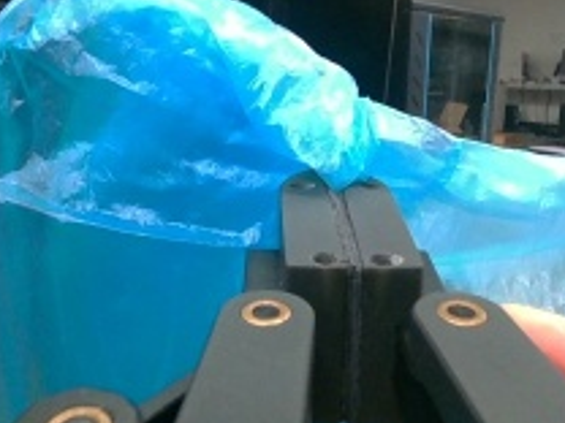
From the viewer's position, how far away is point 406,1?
144.7cm

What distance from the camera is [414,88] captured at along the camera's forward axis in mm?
1545

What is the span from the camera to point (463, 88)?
1792 mm

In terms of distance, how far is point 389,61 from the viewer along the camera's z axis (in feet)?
4.63

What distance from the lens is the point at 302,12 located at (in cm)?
151.9
